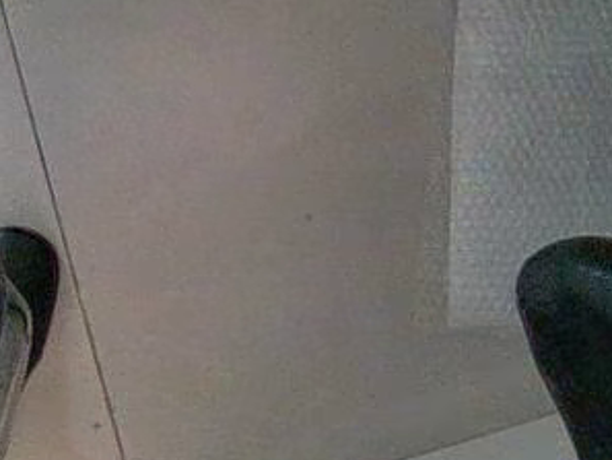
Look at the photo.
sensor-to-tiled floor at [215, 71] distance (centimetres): 63.6
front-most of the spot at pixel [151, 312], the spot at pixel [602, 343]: spot at pixel [602, 343]
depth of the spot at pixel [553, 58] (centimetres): 69.5
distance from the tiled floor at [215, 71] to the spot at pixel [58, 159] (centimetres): 13.8
